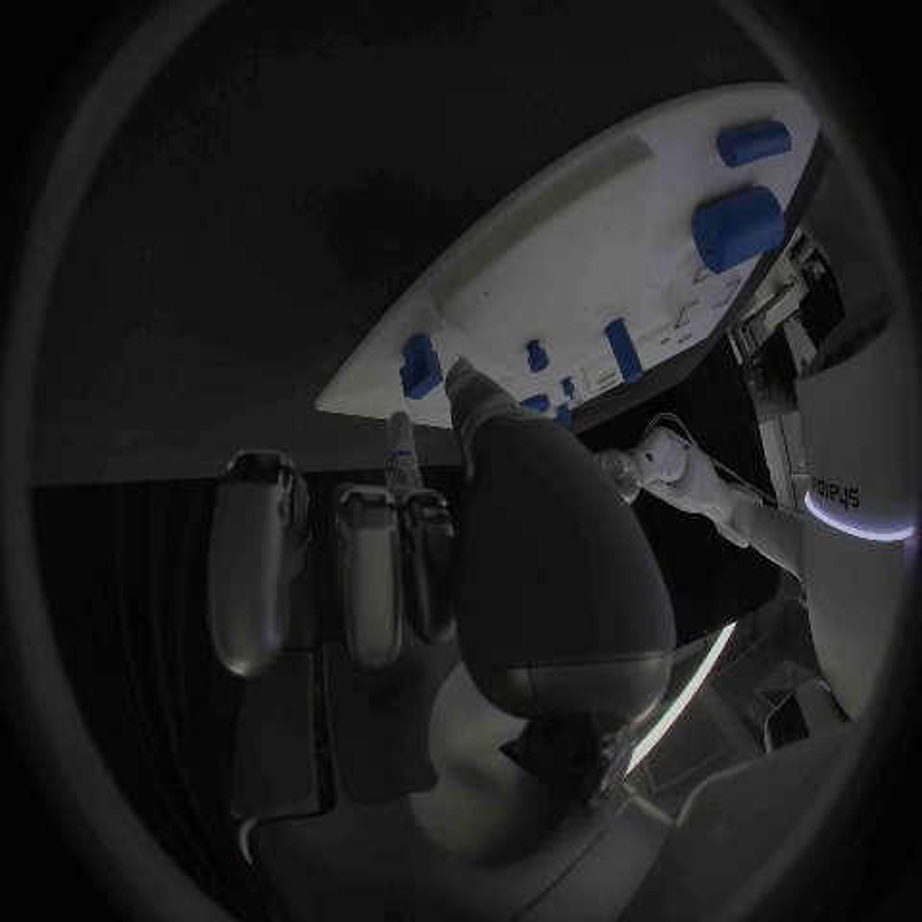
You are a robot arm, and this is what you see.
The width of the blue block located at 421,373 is 2.2 centimetres.
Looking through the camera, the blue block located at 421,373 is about 13.6 centimetres away.
